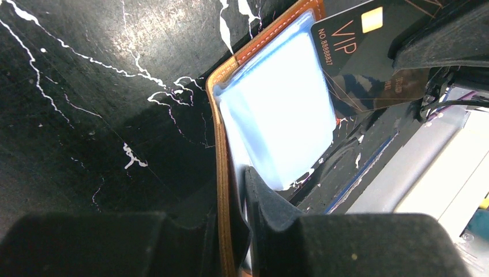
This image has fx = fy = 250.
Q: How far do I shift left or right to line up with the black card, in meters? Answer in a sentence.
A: My estimate is 0.064m to the right.
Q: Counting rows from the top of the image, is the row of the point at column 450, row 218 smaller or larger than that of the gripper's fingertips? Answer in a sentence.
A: The row number is larger for the point at column 450, row 218.
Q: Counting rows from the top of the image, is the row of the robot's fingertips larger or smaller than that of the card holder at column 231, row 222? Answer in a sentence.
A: The row number is smaller for the robot's fingertips.
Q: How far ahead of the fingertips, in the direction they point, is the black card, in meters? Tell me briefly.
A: Still 0.040m.
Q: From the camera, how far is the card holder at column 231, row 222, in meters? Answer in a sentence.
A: It's roughly 0.092m from the lens.
